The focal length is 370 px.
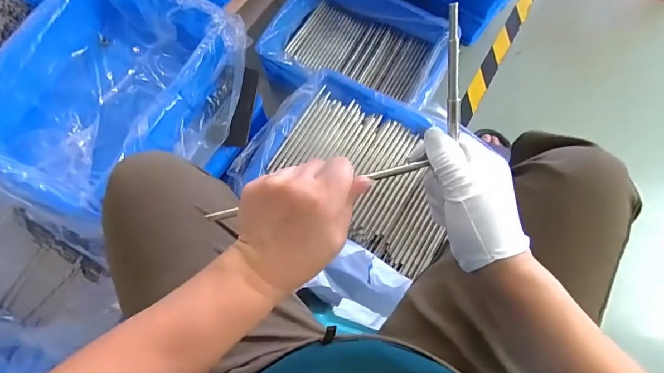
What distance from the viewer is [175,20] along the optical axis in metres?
0.69

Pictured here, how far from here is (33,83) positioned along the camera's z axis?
2.173 ft

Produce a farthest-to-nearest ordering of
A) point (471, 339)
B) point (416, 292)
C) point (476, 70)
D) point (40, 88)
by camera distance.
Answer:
1. point (476, 70)
2. point (40, 88)
3. point (416, 292)
4. point (471, 339)

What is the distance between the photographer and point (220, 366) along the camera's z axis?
1.320ft

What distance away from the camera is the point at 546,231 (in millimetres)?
385

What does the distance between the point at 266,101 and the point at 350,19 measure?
32.7 cm

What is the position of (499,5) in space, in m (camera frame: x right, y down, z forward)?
(0.421, -0.456, 0.915)

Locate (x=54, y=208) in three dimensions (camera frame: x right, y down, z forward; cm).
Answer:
(-42.4, 3.3, 56.6)

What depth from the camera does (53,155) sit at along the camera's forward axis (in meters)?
0.67

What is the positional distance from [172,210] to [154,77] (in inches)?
16.55

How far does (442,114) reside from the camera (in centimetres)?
75.7

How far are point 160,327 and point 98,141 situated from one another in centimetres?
54.6

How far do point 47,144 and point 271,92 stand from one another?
1.694 feet

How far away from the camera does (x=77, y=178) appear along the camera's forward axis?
0.68m

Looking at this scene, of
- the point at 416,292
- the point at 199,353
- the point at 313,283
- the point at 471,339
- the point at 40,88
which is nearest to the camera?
the point at 199,353

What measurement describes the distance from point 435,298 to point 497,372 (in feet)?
0.34

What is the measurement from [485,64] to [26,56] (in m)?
1.04

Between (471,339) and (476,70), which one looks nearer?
(471,339)

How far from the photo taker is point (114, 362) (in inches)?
10.39

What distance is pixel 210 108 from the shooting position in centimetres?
68.2

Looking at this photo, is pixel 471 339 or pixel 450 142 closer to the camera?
pixel 450 142

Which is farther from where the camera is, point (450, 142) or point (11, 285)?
point (11, 285)

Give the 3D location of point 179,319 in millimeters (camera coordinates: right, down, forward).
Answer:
(-112, 97, 277)
